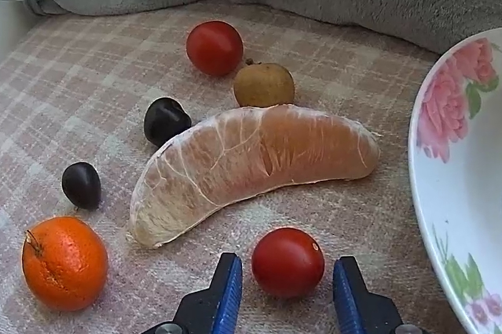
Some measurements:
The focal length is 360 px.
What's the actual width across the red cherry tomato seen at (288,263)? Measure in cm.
2.4 cm
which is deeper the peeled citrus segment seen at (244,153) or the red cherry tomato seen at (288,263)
the peeled citrus segment
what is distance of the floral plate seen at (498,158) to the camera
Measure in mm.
130 mm
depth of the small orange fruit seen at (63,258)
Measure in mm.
116 mm
